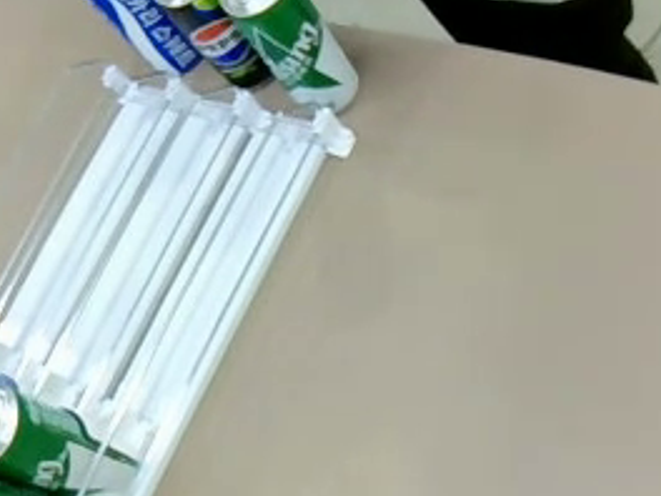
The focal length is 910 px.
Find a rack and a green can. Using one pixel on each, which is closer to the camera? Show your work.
Rack: at (118, 299), depth ≈ 69.7 cm
Green can: at (269, 6), depth ≈ 56.6 cm
Comparison: 56.6 < 69.7
Closer: green can
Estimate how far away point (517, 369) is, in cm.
54.9
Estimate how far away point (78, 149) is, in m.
0.79
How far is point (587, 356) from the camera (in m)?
0.53
